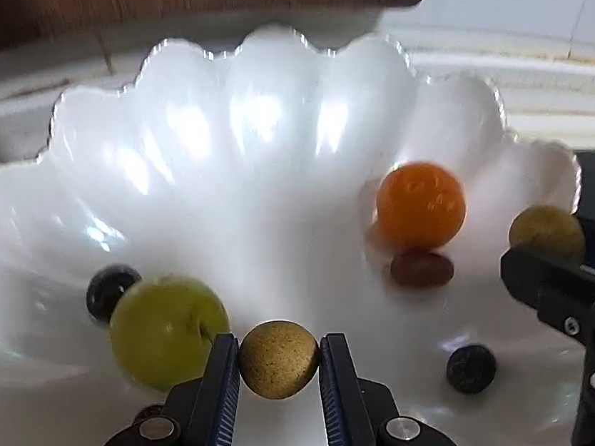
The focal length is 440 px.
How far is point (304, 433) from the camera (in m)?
0.17
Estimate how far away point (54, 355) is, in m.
0.17
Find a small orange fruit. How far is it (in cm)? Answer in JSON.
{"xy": [419, 198], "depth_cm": 19.8}
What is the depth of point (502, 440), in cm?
14.4
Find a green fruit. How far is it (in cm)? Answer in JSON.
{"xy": [166, 324], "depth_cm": 15.3}
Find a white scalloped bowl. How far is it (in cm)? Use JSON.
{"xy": [237, 170], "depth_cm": 24.8}
